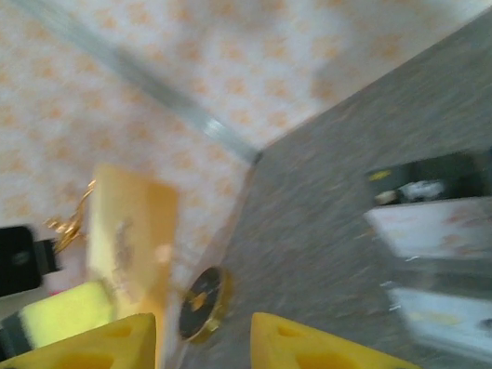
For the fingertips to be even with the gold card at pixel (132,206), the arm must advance 55 mm.
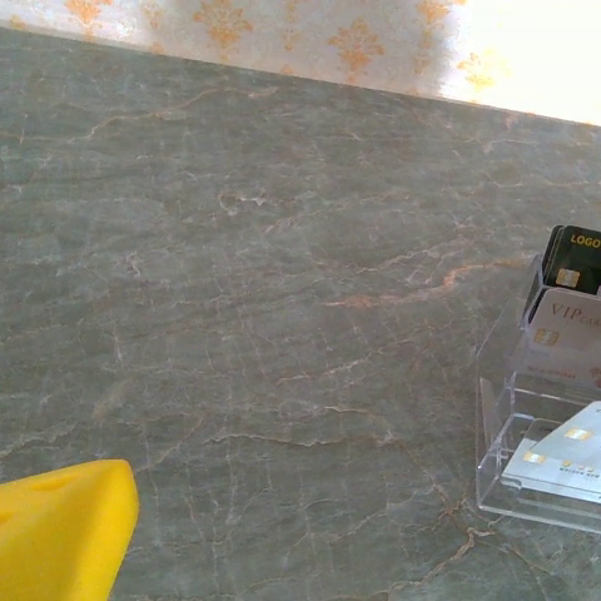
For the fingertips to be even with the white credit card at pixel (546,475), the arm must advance 130 mm.
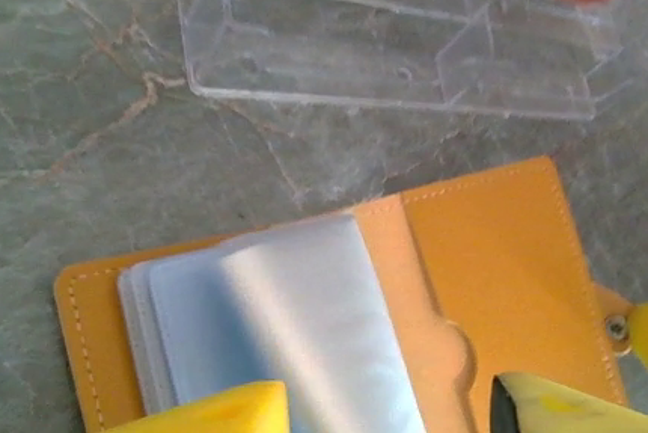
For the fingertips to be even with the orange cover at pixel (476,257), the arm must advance 92 mm.
